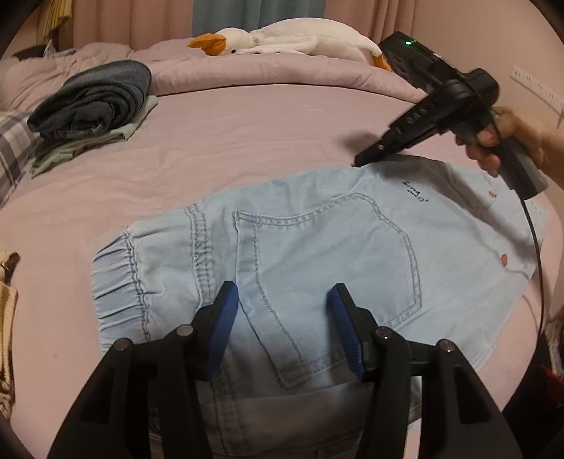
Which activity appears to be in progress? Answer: Handling or arranging light blue denim.
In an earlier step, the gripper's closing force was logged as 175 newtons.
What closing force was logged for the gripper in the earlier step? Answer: The logged closing force was 175 newtons.
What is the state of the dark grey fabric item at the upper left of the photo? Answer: The dark grey fabric item is folded.
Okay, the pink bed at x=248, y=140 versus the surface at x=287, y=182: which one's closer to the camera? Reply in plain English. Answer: The surface at x=287, y=182 is nearer.
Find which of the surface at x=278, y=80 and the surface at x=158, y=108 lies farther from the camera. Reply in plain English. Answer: The surface at x=278, y=80 is further.
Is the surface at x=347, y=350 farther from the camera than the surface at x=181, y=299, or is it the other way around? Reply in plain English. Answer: It's the surface at x=181, y=299.
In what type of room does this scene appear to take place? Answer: A bedroom.
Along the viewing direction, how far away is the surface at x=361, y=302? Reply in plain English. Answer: Roughly 0.115 m from the viewpoint.
